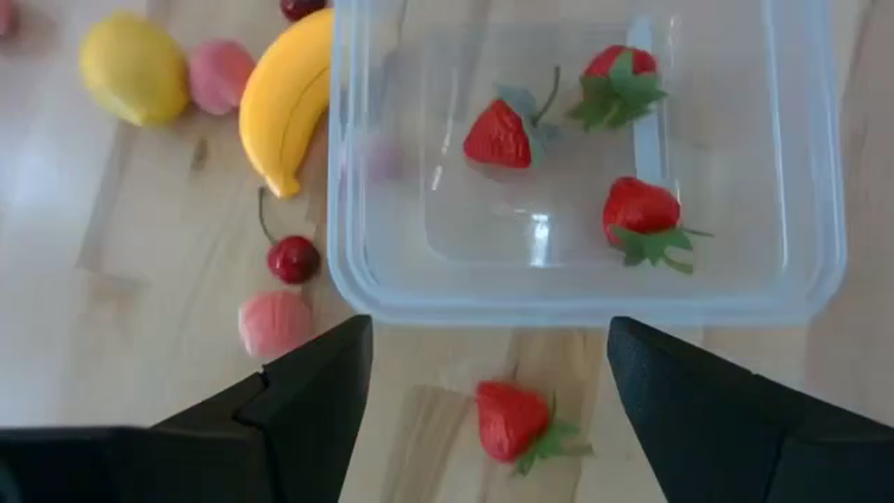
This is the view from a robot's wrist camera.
**Question:** To move the banana at (x=284, y=104) onto the spot where the red strawberry at (x=523, y=433) is, which way and how far in camera left/right, up/down and forward/back?
A: left by 10 cm / down by 14 cm / back by 1 cm
B: right by 10 cm / up by 14 cm / back by 1 cm
C: right by 10 cm / down by 14 cm / back by 1 cm
D: left by 10 cm / up by 14 cm / back by 1 cm
**Answer:** C

**Question:** Tell me if the gripper is on the right or left side of the lemon as shown in the photo.
A: left
B: right
**Answer:** B

**Question:** Which way, up or down in the image, would the red strawberry at (x=523, y=433) have to slide to end up at the lemon?
A: down
B: up
**Answer:** B

